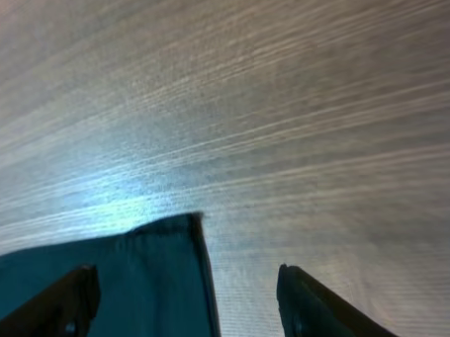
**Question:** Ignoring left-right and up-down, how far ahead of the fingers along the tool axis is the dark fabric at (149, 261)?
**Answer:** Approx. 8.8 cm.

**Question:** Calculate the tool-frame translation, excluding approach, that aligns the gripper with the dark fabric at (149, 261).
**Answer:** Left 2.5 cm and down 7.1 cm.

